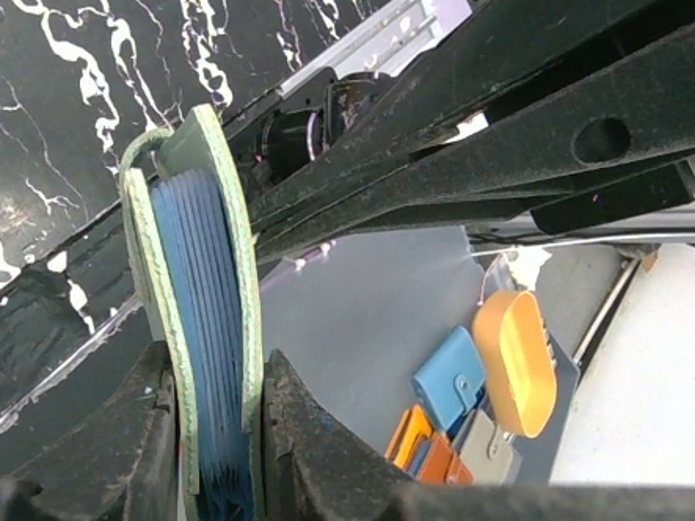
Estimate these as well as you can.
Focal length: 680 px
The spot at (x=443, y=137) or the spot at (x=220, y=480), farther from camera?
The spot at (x=443, y=137)
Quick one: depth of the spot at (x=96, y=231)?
~462 millimetres
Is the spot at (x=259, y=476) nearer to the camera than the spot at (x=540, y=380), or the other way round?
The spot at (x=259, y=476)
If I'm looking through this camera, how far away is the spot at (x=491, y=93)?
~135 millimetres
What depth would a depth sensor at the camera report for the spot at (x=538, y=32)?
~128 millimetres
